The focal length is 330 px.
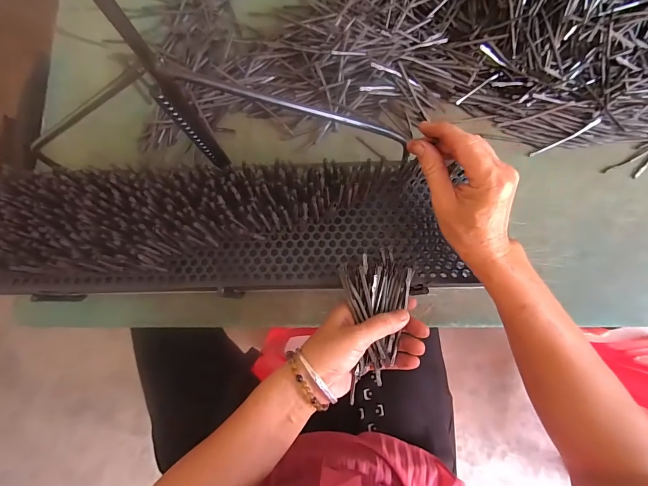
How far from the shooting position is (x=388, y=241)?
35.7 cm

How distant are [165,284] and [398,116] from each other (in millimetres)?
372

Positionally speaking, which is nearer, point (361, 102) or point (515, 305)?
point (515, 305)

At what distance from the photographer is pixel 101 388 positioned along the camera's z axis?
1.04 metres

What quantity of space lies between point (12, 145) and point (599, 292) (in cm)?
84.1

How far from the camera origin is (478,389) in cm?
98.8

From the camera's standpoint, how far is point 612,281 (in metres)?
0.43

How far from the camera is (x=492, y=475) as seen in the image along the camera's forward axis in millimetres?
949

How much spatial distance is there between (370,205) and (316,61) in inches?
9.50

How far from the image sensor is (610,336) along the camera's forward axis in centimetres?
94.7

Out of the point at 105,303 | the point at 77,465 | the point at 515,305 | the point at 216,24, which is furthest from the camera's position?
the point at 77,465

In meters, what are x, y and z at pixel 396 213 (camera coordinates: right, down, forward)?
(0.079, -0.032, 0.362)

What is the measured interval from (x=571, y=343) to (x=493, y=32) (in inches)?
16.64

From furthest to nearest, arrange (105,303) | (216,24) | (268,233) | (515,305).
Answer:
1. (216,24)
2. (105,303)
3. (268,233)
4. (515,305)

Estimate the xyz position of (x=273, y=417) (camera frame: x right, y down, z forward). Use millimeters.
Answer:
(-44, 153, 290)

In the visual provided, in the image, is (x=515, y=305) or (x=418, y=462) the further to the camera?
(x=418, y=462)

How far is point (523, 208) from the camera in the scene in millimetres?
451

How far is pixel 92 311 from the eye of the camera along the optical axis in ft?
1.47

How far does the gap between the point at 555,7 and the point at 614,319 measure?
0.42 m

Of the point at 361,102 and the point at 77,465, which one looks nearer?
the point at 361,102

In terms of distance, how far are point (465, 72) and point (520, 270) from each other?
31.0 cm

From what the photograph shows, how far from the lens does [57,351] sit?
1030 mm

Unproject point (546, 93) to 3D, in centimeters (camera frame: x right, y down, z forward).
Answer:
(30.4, -20.4, 45.1)
